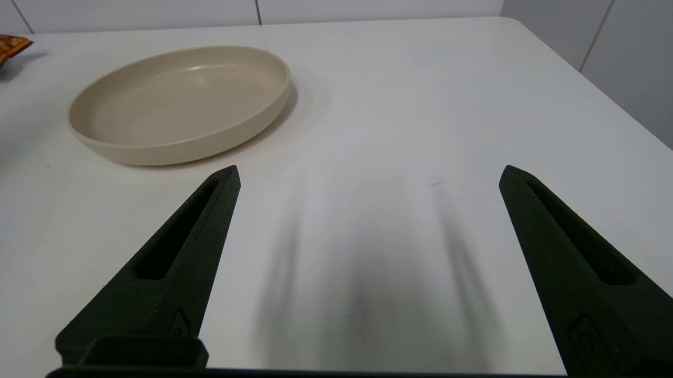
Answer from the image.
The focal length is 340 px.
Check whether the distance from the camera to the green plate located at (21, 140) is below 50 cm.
I can't find the green plate in this picture.

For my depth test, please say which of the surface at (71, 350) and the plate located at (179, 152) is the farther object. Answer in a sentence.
Depth comparison of the surface at (71, 350) and the plate located at (179, 152): the farther is the plate located at (179, 152).

